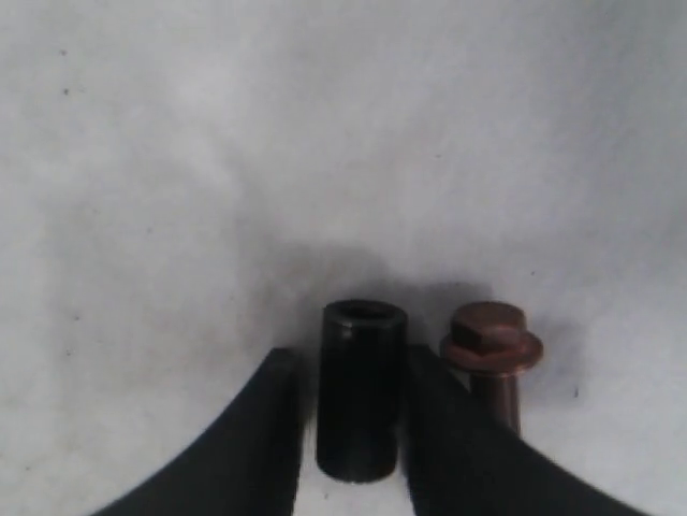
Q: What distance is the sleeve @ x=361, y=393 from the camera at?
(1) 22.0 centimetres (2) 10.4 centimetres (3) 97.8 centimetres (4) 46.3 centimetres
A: 2
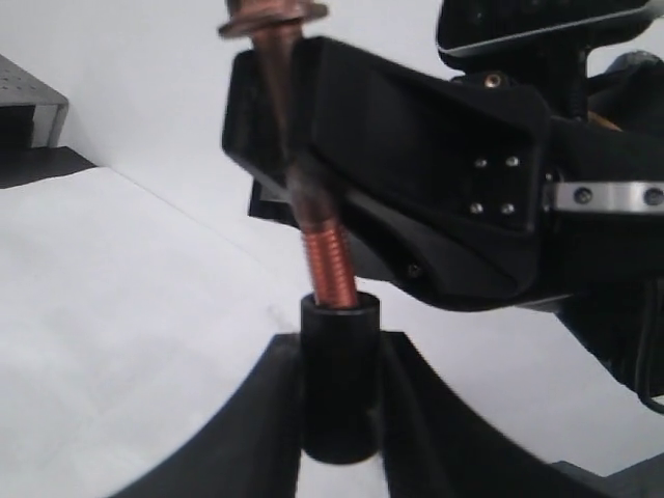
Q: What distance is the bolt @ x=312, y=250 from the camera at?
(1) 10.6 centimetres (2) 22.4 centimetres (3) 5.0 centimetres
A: 1
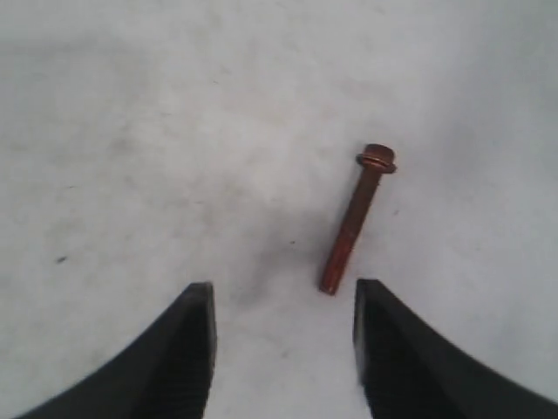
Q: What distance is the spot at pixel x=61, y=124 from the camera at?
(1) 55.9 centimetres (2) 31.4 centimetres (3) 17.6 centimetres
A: 3
